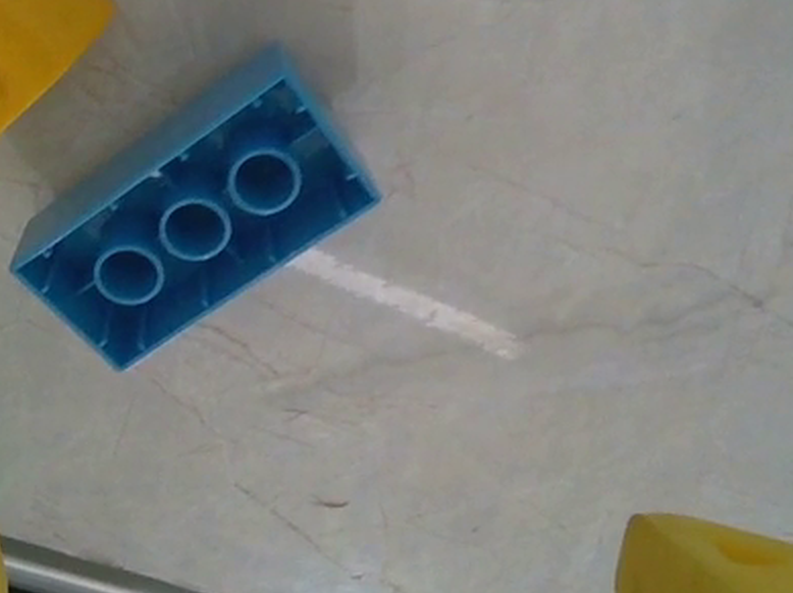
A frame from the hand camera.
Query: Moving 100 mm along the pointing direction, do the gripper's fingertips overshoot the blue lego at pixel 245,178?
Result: Yes
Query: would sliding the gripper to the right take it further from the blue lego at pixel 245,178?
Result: Yes
